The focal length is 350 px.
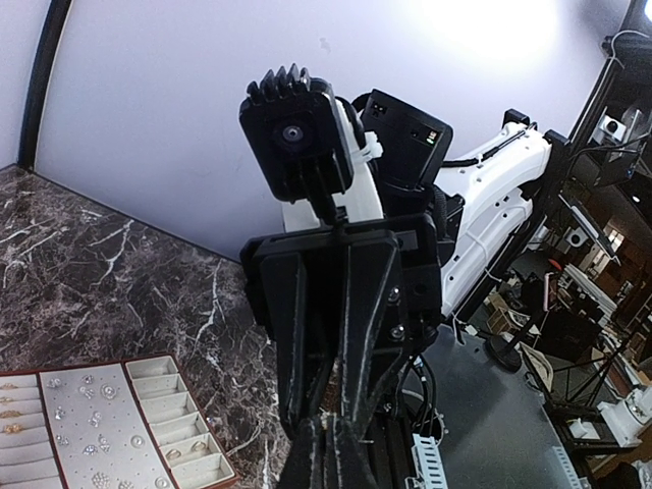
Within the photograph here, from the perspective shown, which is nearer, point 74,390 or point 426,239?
point 426,239

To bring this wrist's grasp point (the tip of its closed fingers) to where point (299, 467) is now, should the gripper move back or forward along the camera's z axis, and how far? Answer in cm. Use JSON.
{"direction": "back", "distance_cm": 2.8}

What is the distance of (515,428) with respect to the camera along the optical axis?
0.518m

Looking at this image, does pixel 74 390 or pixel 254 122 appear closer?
pixel 254 122

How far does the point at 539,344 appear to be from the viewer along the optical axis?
2729 mm

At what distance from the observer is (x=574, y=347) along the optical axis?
270.2 cm

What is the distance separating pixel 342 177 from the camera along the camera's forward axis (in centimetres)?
14.1

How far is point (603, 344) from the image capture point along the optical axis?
2678 millimetres

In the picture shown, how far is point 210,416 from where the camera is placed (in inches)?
12.96

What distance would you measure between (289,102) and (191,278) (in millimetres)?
437

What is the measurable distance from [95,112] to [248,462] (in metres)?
0.629

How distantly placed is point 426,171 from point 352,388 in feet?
0.539

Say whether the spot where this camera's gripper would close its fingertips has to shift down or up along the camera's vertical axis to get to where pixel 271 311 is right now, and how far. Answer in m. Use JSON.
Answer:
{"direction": "up", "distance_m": 0.028}

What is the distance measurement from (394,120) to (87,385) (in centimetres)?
34.2

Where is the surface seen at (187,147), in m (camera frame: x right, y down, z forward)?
(-0.228, -0.174, 0.573)

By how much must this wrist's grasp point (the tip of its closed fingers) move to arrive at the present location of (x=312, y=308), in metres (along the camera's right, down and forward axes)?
(-0.005, -0.025, 0.067)

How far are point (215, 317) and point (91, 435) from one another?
250 mm

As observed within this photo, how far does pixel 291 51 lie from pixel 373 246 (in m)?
0.480

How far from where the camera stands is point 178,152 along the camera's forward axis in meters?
0.576

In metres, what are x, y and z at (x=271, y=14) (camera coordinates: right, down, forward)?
(-0.074, -0.372, 0.476)

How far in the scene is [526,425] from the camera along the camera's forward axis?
21.10 inches

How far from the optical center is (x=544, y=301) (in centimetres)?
59.5

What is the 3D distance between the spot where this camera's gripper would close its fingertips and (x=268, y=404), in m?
0.319

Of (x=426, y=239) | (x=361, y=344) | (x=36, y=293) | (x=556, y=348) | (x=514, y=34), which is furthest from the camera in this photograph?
(x=556, y=348)

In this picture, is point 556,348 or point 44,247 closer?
point 44,247

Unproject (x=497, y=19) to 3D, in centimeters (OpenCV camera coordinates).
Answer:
(31.6, -39.6, 46.7)

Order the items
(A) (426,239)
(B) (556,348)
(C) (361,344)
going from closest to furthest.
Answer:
(C) (361,344) → (A) (426,239) → (B) (556,348)
